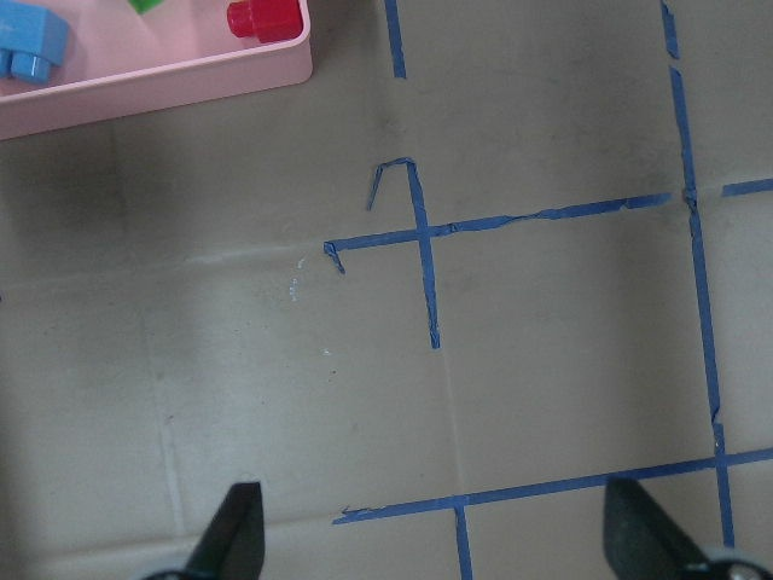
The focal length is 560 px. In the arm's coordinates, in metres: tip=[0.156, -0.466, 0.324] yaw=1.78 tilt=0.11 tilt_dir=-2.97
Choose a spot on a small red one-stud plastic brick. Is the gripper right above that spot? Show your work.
Small red one-stud plastic brick: pixel (274, 21)
Spot straight below the gripper: (403, 361)
Error right in the image ≈ -0.100 m
Error up in the image ≈ 0.280 m
Image right, in the arm's axes = (cos(yaw), sin(yaw)) = (cos(1.78), sin(1.78)) = (-0.208, 0.978)
Image up, in the arm's axes = (-sin(yaw), cos(yaw)) = (-0.978, -0.208)
Move = error right × image right + error up × image up = -0.100 × (-0.208, 0.978) + 0.280 × (-0.978, -0.208) = (-0.253, -0.156) m
New position = tip + move = (0.156, -0.466) + (-0.253, -0.156) = (-0.097, -0.622) m
Distance to move = √((-0.253)² + (-0.156)²) = 0.297 m
Lined up (within 0.02 m)? 0.297 ≥ 0.02, so no
